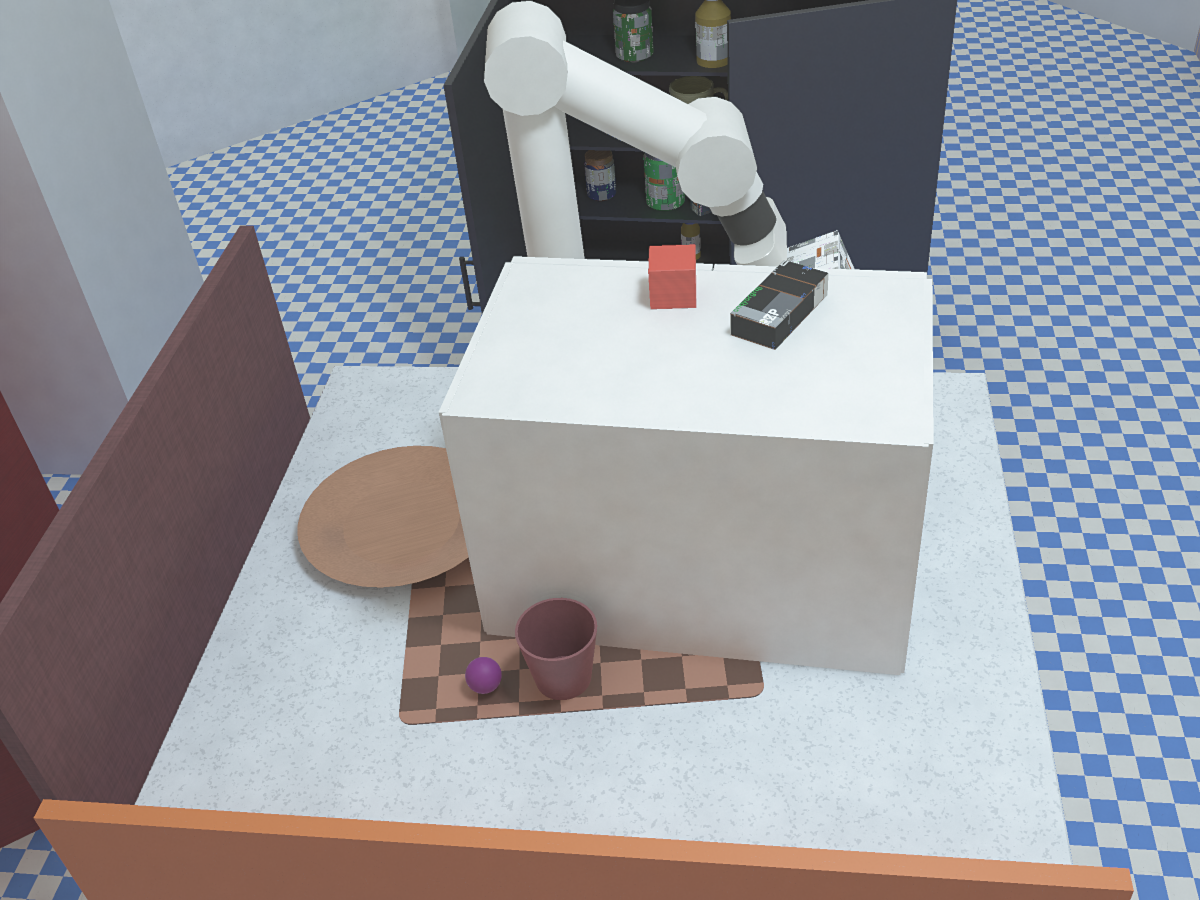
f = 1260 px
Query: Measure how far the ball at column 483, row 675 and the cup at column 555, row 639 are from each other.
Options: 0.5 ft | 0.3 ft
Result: 0.3 ft
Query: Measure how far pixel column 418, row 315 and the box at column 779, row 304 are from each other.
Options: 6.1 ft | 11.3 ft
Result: 6.1 ft
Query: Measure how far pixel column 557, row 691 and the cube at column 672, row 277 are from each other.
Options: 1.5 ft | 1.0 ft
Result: 1.5 ft
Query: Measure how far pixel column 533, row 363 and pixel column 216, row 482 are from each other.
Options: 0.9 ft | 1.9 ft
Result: 1.9 ft
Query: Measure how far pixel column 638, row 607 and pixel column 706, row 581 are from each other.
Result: 0.3 ft.
